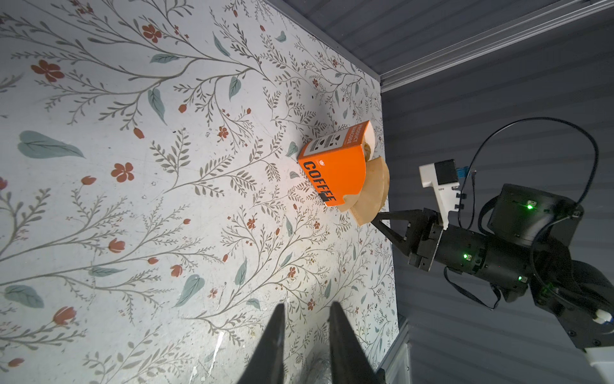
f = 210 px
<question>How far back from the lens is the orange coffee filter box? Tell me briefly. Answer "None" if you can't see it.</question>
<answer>0.337 metres or so.</answer>
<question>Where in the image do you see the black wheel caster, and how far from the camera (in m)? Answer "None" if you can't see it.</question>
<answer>None</answer>
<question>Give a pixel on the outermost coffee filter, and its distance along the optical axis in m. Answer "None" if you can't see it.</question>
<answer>(369, 206), 0.353 metres</answer>
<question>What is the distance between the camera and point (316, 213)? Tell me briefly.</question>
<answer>Around 0.392 metres.</answer>
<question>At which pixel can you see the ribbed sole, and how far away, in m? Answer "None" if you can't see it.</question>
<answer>None</answer>
